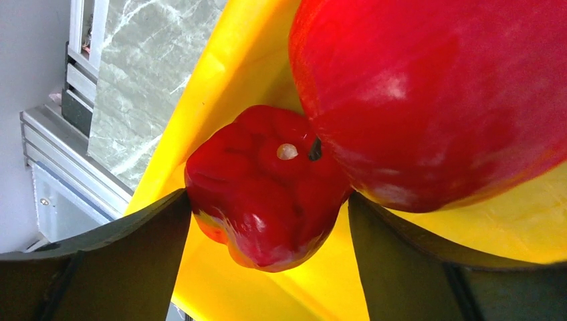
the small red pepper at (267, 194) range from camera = 0.10 m.
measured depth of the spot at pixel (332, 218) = 0.11 m.
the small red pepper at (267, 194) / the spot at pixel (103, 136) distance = 0.20 m.
